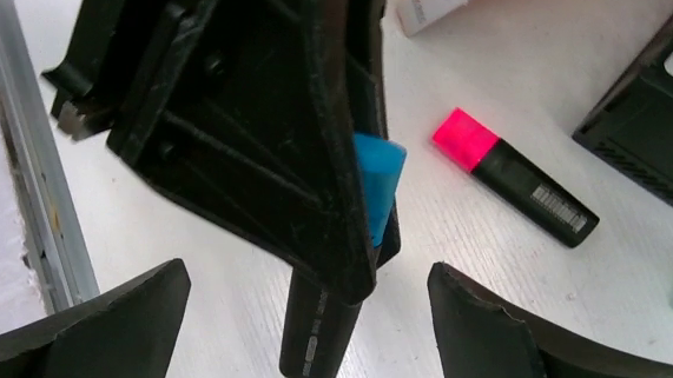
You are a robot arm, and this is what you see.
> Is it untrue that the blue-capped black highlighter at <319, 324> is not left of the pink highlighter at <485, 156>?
yes
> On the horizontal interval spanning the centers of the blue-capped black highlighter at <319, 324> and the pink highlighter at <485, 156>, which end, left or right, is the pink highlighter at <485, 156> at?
right
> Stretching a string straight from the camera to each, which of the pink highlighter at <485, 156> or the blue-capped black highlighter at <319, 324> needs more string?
the pink highlighter
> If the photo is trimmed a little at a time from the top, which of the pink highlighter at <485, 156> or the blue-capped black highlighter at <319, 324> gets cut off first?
the pink highlighter
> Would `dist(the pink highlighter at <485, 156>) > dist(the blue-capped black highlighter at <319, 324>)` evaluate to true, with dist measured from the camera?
yes
